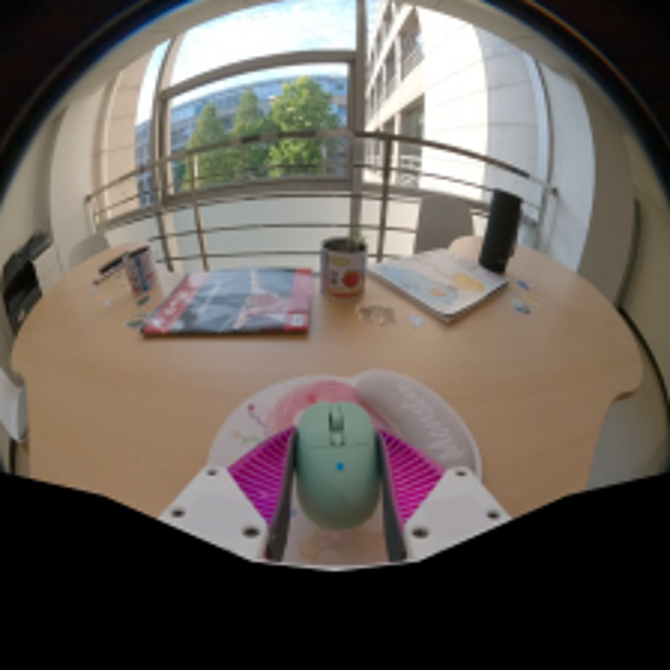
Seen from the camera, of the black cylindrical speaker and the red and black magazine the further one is the black cylindrical speaker.
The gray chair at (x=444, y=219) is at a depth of one thousand one hundred seventy-nine millimetres.
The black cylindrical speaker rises one hundred ninety-two millimetres from the table.
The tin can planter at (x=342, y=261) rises eighty-four millimetres from the table.
